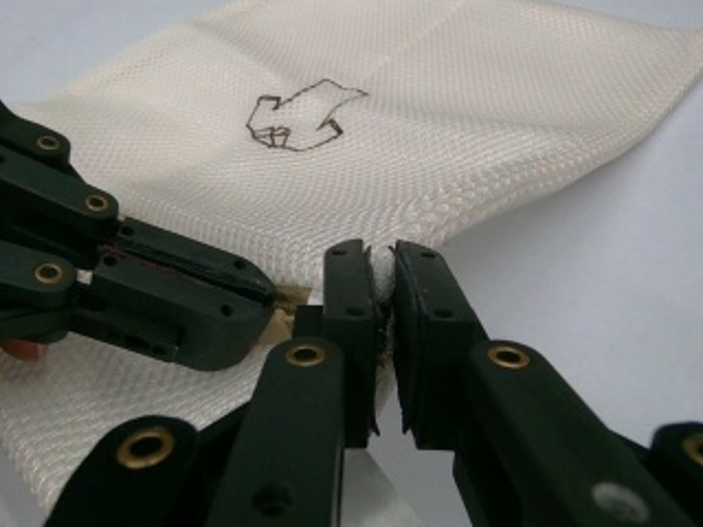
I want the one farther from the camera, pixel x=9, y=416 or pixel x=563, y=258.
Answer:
pixel x=563, y=258
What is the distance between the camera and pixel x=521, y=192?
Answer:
about 165 mm
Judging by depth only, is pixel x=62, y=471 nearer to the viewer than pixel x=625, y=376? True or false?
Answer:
true
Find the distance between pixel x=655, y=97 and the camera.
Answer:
about 248 mm
